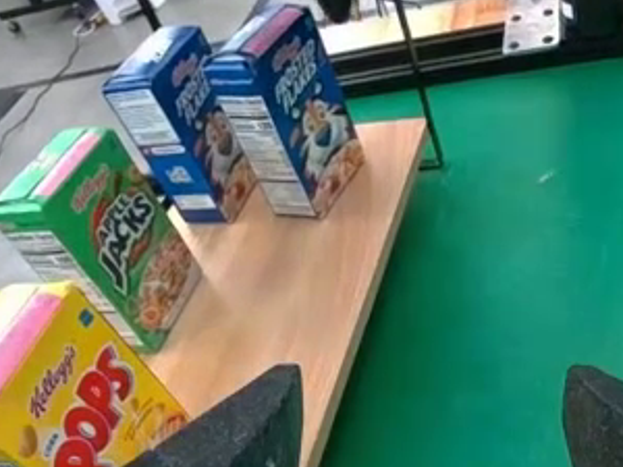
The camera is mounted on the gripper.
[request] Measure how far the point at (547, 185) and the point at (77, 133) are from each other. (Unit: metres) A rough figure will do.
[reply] 0.32 m.
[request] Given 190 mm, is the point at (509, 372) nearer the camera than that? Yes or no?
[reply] No.
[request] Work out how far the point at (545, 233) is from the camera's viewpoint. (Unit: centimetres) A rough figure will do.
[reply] 45 cm.
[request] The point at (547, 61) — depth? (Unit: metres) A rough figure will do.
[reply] 0.59 m.
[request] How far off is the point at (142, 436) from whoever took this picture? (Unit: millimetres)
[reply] 316 mm.
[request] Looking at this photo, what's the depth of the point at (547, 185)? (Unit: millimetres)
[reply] 482 mm.
